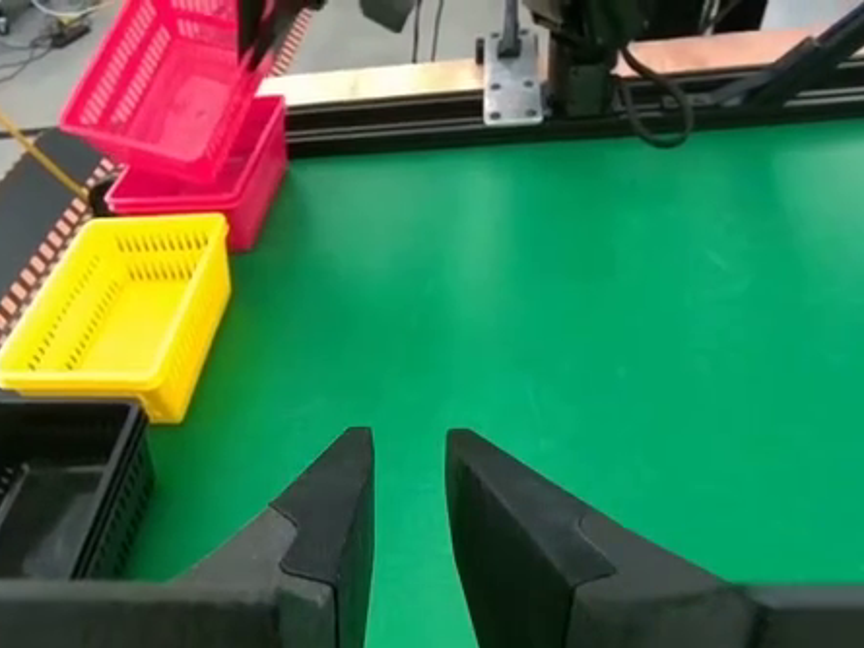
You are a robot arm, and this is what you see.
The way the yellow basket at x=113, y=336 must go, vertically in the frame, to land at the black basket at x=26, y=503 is down.
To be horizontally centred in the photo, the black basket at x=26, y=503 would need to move right.
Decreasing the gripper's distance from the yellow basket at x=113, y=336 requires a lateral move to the left.
